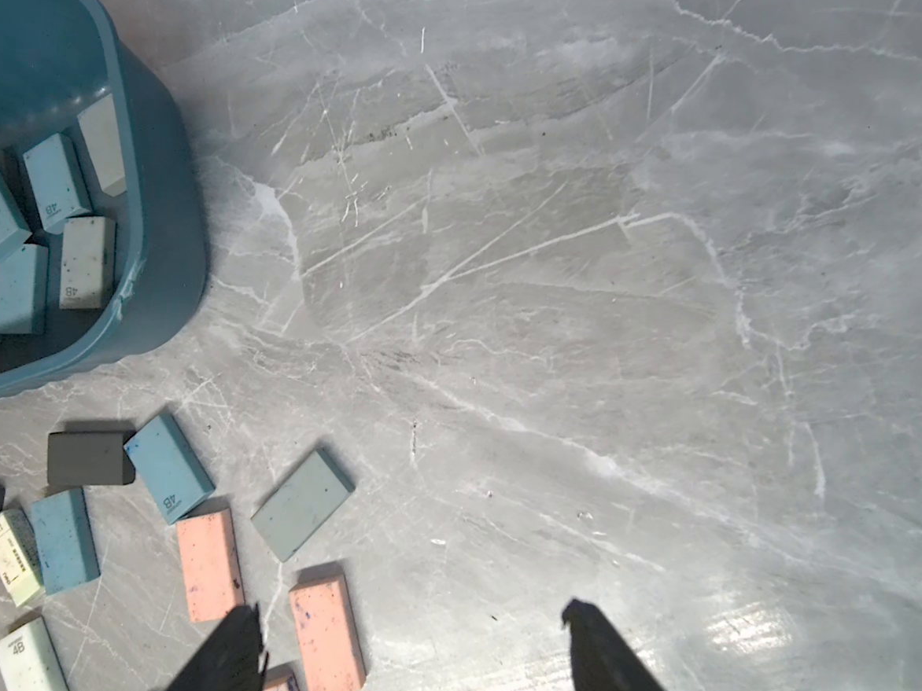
To put the grey rectangular eraser seen at [313, 493] at the pink eraser seen at [318, 601], which way in the frame must it move? Answer with up or down.
Options: up | down
Answer: down
To sit in the horizontal centre of the image, should the grey rectangular eraser seen at [313, 493] move right or left?
Options: right | left
Answer: right
Gripper needs to line up with the pink eraser seen at [318, 601]. Right or left?
Options: right | left
Answer: left
